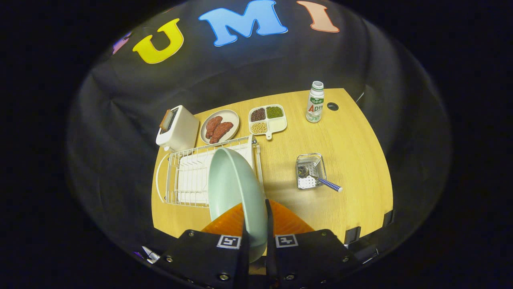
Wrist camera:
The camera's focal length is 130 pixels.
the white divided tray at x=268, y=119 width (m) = 0.16
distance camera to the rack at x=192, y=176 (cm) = 50
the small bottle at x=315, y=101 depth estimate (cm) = 38
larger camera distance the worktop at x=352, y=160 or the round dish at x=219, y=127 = round dish
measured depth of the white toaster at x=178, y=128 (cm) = 48
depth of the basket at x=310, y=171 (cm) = 40
